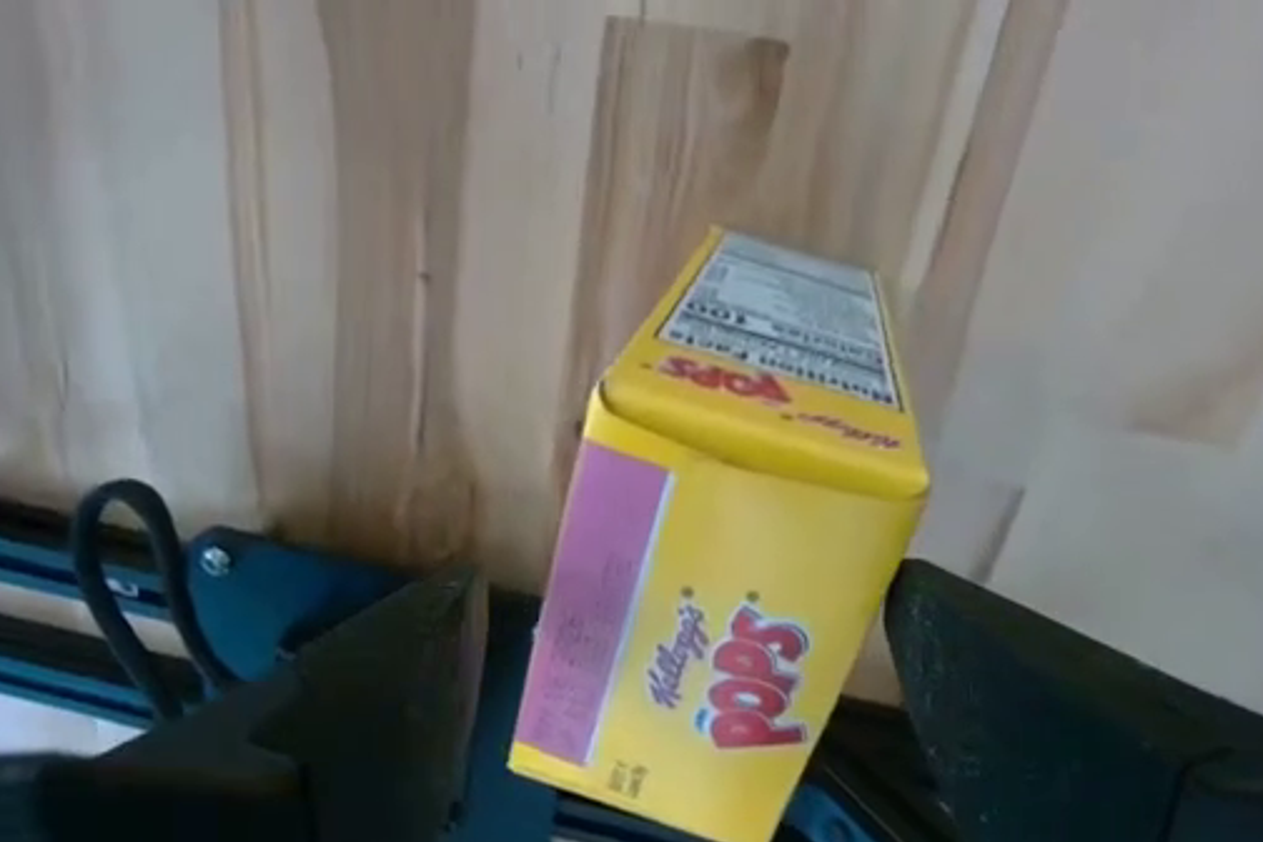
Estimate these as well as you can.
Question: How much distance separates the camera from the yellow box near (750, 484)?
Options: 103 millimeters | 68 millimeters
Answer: 103 millimeters

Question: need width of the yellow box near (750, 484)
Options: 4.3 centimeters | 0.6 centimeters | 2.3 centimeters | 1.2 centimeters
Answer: 4.3 centimeters

